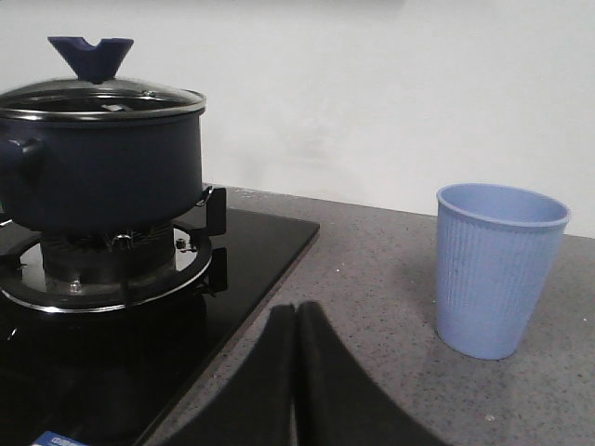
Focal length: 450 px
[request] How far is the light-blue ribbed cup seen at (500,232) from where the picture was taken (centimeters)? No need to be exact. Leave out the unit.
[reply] 28
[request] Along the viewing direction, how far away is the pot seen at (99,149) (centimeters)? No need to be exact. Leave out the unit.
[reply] 31
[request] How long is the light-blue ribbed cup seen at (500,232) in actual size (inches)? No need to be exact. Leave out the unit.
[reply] 5
